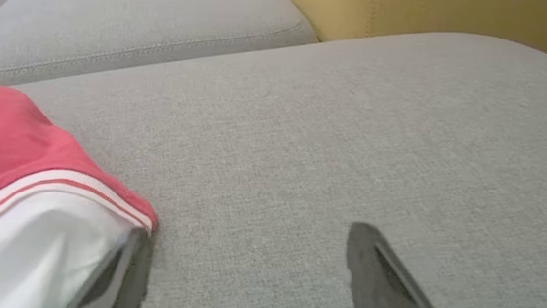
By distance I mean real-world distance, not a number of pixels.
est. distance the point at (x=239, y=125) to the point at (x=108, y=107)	11.3 centimetres.
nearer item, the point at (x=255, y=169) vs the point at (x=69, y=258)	The point at (x=69, y=258).
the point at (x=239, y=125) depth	33.8 centimetres.
